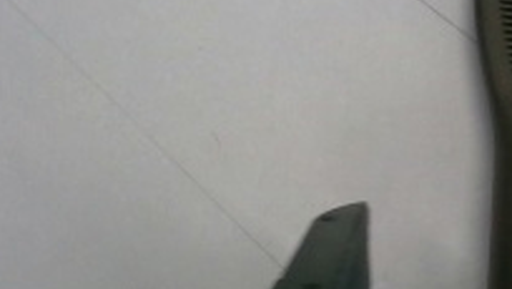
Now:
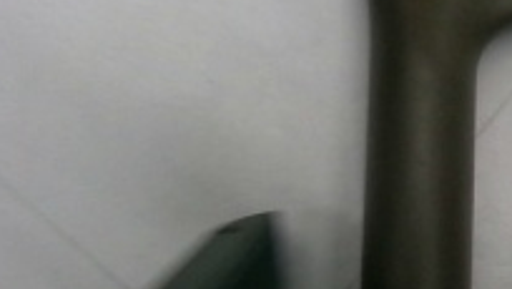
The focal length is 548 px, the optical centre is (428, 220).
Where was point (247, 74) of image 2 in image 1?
[410, 170]
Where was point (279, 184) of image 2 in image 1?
[427, 241]
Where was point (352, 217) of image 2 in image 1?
[475, 264]
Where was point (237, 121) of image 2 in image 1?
[401, 199]
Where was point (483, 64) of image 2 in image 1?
out of view
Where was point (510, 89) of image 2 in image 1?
out of view
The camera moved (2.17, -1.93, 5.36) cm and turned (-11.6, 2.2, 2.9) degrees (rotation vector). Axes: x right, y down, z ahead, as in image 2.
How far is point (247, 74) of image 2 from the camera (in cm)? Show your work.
In image 1: (410, 170)
Lens distortion: small
With the camera's turn undone = (410, 170) rotated by (11.6, -2.2, -2.9) degrees = (382, 56)
Shift in x = 382 - 247 = 135 px
Pixels from centre = 382 - 428 = -46 px
Depth = (focal length * move right - pixels from centre * move ahead) / shift = (548 * 2.17 - (-46) * 5.36) / 135 = (1189.16 - (-246.56)) / 135 = 1435.72 / 135 = 10.6 cm
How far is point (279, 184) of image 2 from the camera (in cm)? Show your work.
In image 1: (427, 241)
Lens distortion: small
With the camera's turn undone = (427, 241) rotated by (11.6, -2.2, -2.9) degrees = (404, 130)
Shift in x = 404 - 279 = 125 px
Pixels from centre = 404 - 428 = -24 px
Depth = (focal length * move right - pixels from centre * move ahead) / shift = (548 * 2.17 - (-24) * 5.36) / 125 = (1189.16 - (-128.64)) / 125 = 1317.8 / 125 = 10.5 cm
